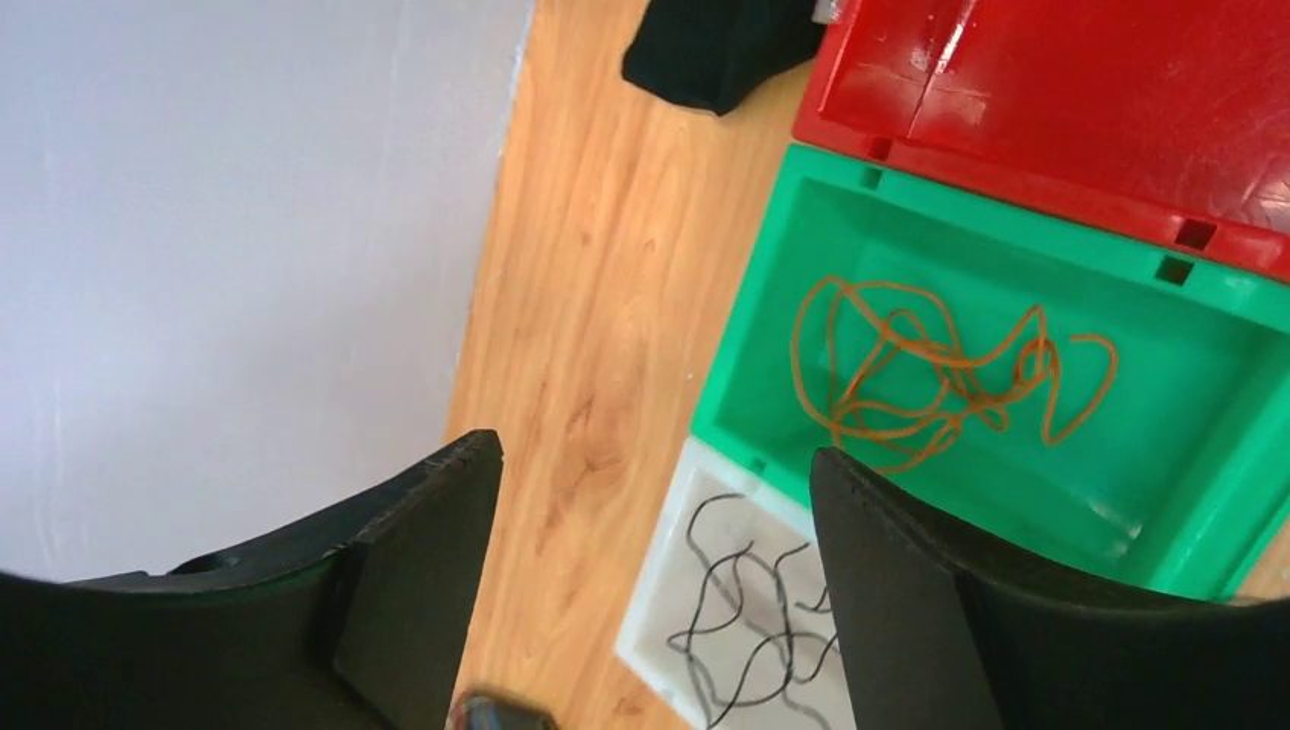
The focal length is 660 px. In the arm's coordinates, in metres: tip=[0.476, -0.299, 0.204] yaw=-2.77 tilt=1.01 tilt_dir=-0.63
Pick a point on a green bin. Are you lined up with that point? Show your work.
Green bin: pixel (768, 304)
Going straight down, the gripper lands at: (928, 395)
Error right in the image ≈ -0.038 m
Error up in the image ≈ 0.037 m
Image right, in the arm's axes = (cos(yaw), sin(yaw)) = (cos(-2.77), sin(-2.77)) = (-0.932, -0.363)
Image up, in the arm's axes = (-sin(yaw), cos(yaw)) = (0.363, -0.932)
Move = error right · image right + error up · image up = -0.038 · (-0.932, -0.363) + 0.037 · (0.363, -0.932) = (0.049, -0.021) m
New position = tip + move = (0.476, -0.299) + (0.049, -0.021) = (0.525, -0.320) m
Length of the move = √(0.049² + (-0.021)²) = 0.053 m
Lined up (within 0.02 m)? 0.053 ≥ 0.02, so no
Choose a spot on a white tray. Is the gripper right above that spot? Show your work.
White tray: pixel (677, 569)
Going straight down, the gripper lands at: (928, 395)
Error right in the image ≈ -0.086 m
Error up in the image ≈ -0.082 m
Image right, in the arm's axes = (cos(yaw), sin(yaw)) = (cos(-2.77), sin(-2.77)) = (-0.932, -0.363)
Image up, in the arm's axes = (-sin(yaw), cos(yaw)) = (0.363, -0.932)
Move = error right · image right + error up · image up = -0.086 · (-0.932, -0.363) + (-0.082) · (0.363, -0.932) = (0.050, 0.108) m
New position = tip + move = (0.476, -0.299) + (0.050, 0.108) = (0.526, -0.191) m
Length of the move = √(0.050² + 0.108²) = 0.119 m
Lined up (within 0.02 m)? 0.119 ≥ 0.02, so no
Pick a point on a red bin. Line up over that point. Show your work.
Red bin: pixel (1064, 92)
Going straight down, the gripper lands at: (928, 395)
Error right in the image ≈ 0.046 m
Error up in the image ≈ 0.119 m
Image right, in the arm's axes = (cos(yaw), sin(yaw)) = (cos(-2.77), sin(-2.77)) = (-0.932, -0.363)
Image up, in the arm's axes = (-sin(yaw), cos(yaw)) = (0.363, -0.932)
Move = error right · image right + error up · image up = 0.046 · (-0.932, -0.363) + 0.119 · (0.363, -0.932) = (0.000, -0.128) m
New position = tip + move = (0.476, -0.299) + (0.000, -0.128) = (0.476, -0.427) m
Length of the move = √(0.000² + (-0.128)²) = 0.128 m
Lined up already (within 0.02 m)? 0.128 ≥ 0.02, so no
